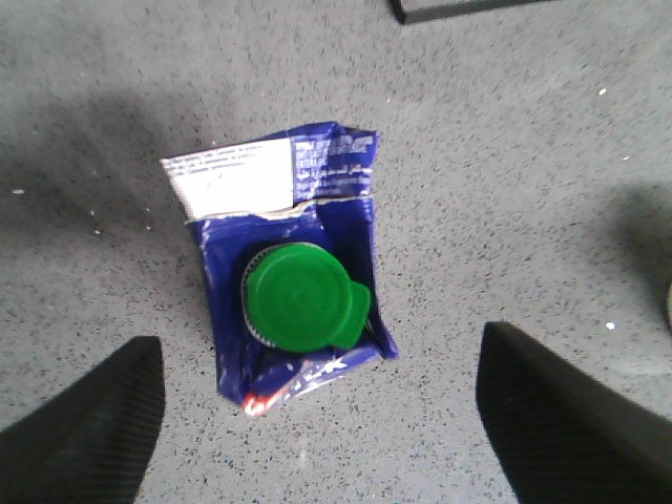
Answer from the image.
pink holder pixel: can't see any pink holder
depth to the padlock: can't see any padlock
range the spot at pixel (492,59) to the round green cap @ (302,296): 33 cm
